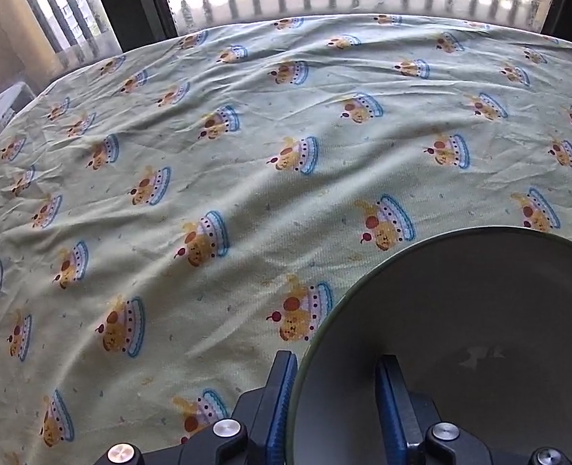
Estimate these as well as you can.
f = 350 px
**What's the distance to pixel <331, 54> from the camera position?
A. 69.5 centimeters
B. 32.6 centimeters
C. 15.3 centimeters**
B

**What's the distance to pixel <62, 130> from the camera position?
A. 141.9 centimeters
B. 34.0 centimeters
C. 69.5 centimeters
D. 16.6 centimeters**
B

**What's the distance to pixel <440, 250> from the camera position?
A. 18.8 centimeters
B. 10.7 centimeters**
B

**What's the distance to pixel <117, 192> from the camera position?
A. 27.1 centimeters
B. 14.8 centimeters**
A

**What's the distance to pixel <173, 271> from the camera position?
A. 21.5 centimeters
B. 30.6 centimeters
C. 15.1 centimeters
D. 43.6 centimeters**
A

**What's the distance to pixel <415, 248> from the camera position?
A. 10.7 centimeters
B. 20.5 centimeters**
A

